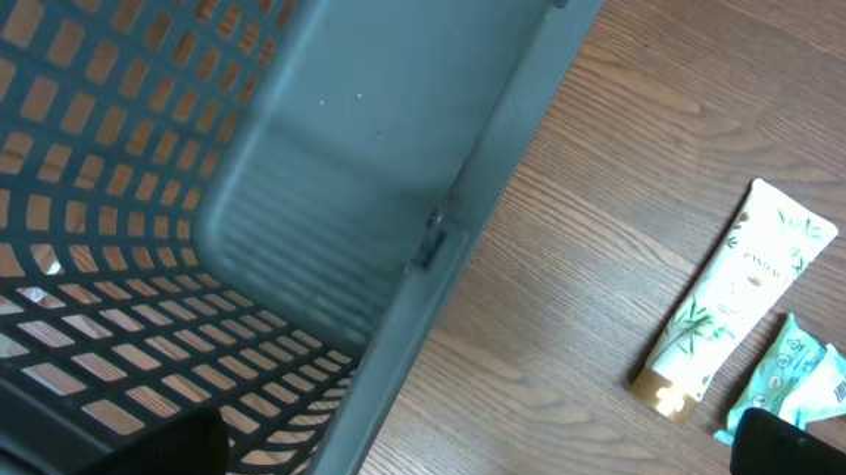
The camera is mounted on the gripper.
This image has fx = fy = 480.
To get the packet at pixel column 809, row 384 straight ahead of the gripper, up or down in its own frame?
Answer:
In the gripper frame, the vertical direction toward the packet at pixel column 809, row 384 is down.
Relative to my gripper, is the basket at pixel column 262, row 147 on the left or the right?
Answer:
That's left.
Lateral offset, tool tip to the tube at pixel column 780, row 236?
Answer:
25.3 centimetres to the right or so.
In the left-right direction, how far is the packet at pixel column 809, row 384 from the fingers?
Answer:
For the packet at pixel column 809, row 384: 26.1 centimetres to the right.
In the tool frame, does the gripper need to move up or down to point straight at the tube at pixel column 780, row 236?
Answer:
In the gripper frame, the vertical direction toward the tube at pixel column 780, row 236 is down.
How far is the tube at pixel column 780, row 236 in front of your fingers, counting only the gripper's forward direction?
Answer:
Around 29.2 centimetres to go.
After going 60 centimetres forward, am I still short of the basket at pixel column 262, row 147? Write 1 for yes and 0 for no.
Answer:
0
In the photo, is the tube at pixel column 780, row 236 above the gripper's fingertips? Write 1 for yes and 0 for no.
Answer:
1.
